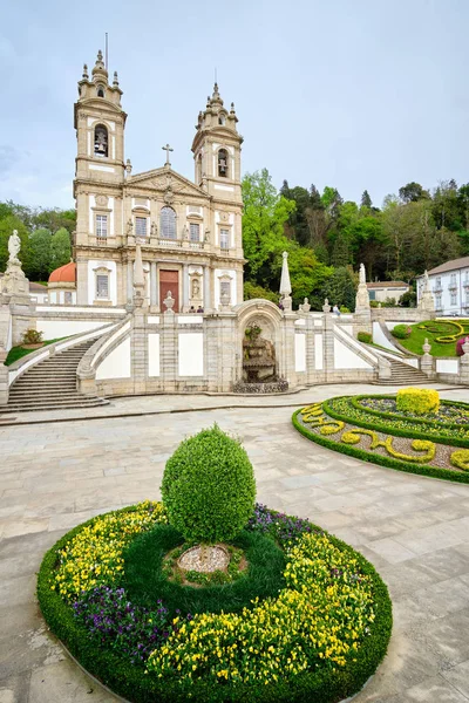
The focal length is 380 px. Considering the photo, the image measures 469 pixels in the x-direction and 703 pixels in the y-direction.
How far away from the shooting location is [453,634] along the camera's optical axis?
12.7ft

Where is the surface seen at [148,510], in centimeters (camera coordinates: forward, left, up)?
(629, 142, -261)

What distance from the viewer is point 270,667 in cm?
317

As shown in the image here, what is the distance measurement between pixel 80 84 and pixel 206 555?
44584 mm

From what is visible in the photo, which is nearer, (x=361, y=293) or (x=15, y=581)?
(x=15, y=581)

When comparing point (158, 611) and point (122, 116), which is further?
point (122, 116)

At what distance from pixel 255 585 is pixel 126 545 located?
1.90m

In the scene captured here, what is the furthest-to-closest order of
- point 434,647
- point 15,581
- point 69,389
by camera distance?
point 69,389 → point 15,581 → point 434,647

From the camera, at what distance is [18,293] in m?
24.8

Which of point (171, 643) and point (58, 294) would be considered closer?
point (171, 643)

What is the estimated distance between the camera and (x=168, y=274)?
37.3 m

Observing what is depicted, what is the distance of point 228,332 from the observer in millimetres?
22141

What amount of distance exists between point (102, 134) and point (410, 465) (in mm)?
40391

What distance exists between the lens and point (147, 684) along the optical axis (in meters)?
3.05

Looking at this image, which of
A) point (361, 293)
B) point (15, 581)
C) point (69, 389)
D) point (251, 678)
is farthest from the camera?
point (361, 293)

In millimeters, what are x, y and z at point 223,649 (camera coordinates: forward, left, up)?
(3340, 97, -2606)

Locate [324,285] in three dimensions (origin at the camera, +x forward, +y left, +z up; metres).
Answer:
(51.09, -11.98, 8.85)

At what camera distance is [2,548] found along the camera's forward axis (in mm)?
5590

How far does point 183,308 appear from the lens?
37031 mm

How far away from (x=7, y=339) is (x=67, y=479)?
15986 millimetres

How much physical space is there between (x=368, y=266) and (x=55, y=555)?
75.4 m

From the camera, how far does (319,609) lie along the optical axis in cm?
384

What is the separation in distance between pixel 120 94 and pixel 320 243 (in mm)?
39803
